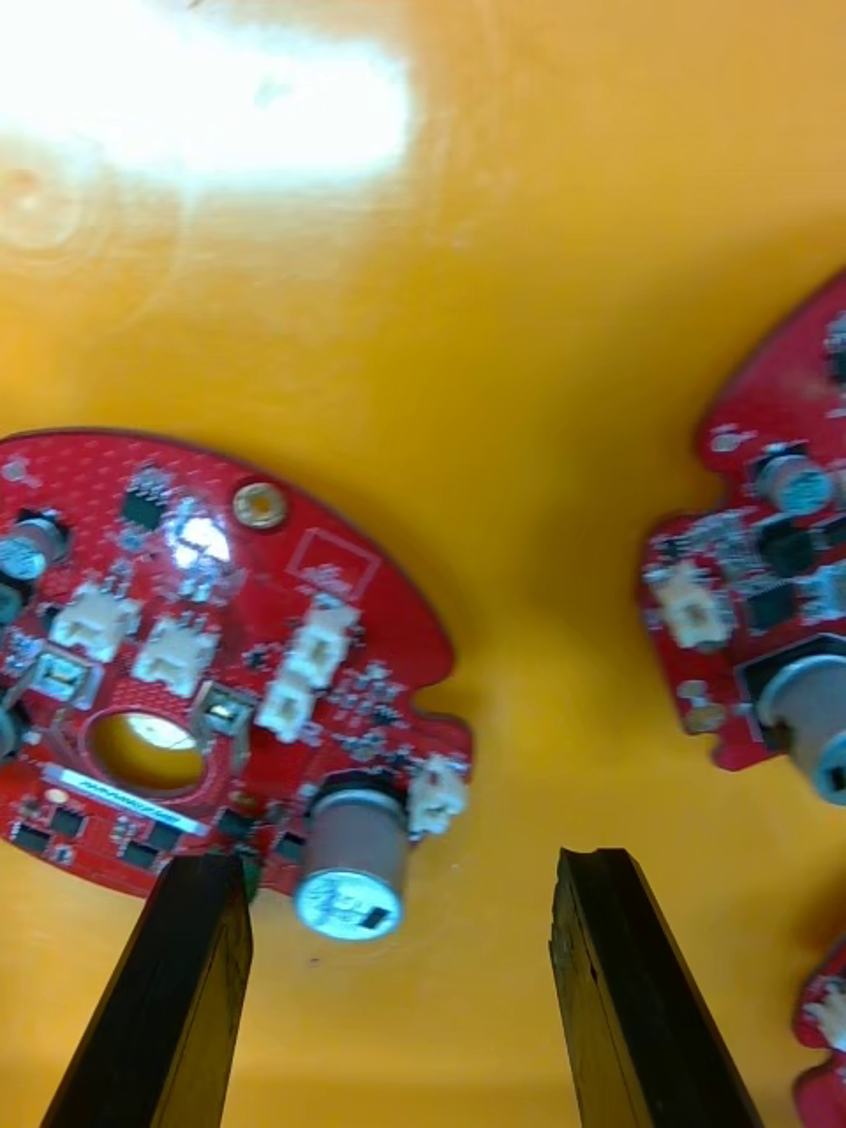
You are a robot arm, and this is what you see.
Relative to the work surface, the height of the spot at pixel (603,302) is 0.00m.
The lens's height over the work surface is 0.10m.
